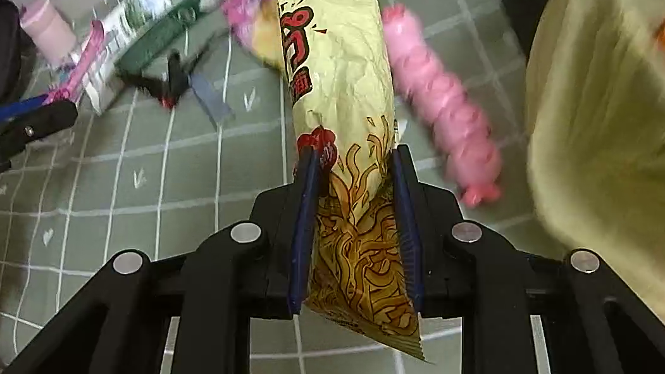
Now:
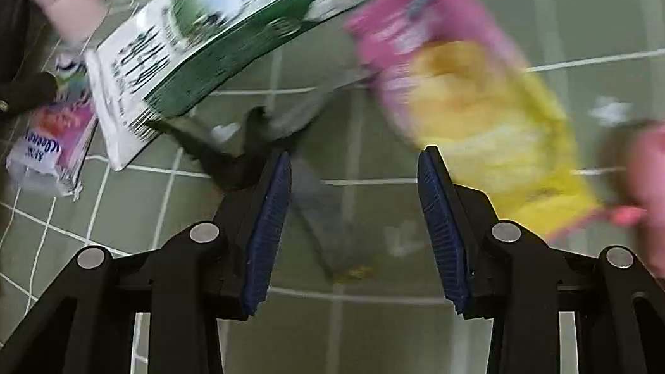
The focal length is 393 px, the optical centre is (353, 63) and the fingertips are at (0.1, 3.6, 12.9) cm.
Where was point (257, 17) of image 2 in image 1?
[173, 11]
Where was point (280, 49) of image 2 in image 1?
[188, 31]
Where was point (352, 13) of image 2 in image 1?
[223, 3]
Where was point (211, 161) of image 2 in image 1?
[154, 87]
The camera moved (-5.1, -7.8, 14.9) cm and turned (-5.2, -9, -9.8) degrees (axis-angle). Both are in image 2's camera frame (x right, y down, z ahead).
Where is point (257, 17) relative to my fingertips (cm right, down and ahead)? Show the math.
In image 1: (173, 11)
Lens distortion: too large to triangulate
Depth ≈ 19.1 cm
Right of the camera = (x - centre x) · depth / focal length = (257 - 353) · 19.1 / 393 = -4.7 cm
Down from the camera = (y - centre y) · depth / focal length = (17 - 63) · 19.1 / 393 = -2.2 cm
Offset = (right, down, depth) - fingertips = (-4.7, -2.2, 19.1) - (0.1, 3.6, 12.9) = (-4.8, -5.8, 6.2) cm
Is that point where the fingertips would close? no
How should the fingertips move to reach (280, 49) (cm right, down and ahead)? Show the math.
In image 1: (188, 31)
Lens distortion: too large to triangulate
Depth ≈ 21.8 cm
Right of the camera = (x - centre x) · depth / focal length = (280 - 353) · 21.8 / 393 = -4.0 cm
Down from the camera = (y - centre y) · depth / focal length = (49 - 63) · 21.8 / 393 = -0.8 cm
Offset = (right, down, depth) - fingertips = (-4.0, -0.8, 21.8) - (0.1, 3.6, 12.9) = (-4.1, -4.4, 8.9) cm
Is that point where the fingertips would close? no
